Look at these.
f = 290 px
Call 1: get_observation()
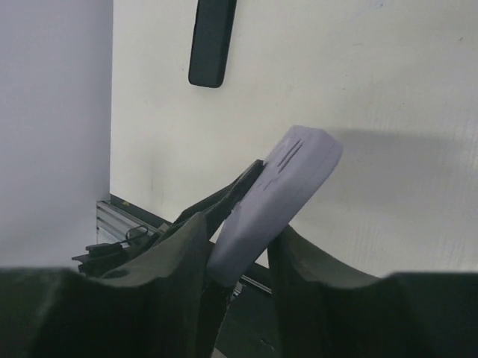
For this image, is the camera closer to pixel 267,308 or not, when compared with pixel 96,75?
Yep
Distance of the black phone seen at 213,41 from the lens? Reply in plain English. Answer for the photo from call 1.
The camera is 419 mm from the black phone seen at 213,41.
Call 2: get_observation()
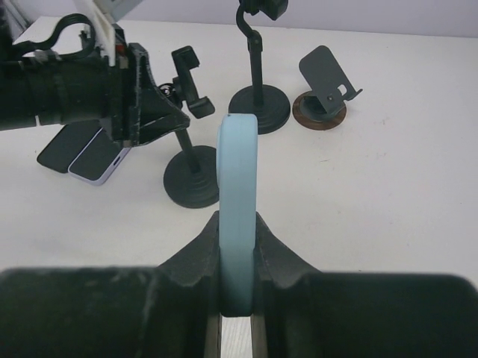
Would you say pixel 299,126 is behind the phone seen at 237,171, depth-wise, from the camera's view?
Yep
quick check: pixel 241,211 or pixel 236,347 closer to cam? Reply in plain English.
Pretty sure it's pixel 241,211.
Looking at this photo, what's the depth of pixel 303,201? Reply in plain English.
433 mm or so.
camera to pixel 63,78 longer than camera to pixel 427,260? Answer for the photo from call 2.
Nope
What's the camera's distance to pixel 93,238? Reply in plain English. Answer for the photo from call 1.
791 mm.
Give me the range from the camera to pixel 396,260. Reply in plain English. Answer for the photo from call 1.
Somewhere near 272 mm.
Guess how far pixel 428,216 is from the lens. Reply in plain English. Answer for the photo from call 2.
The depth is 401 mm.
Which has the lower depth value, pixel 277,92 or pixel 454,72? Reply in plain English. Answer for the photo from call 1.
Pixel 454,72 is the nearer one.
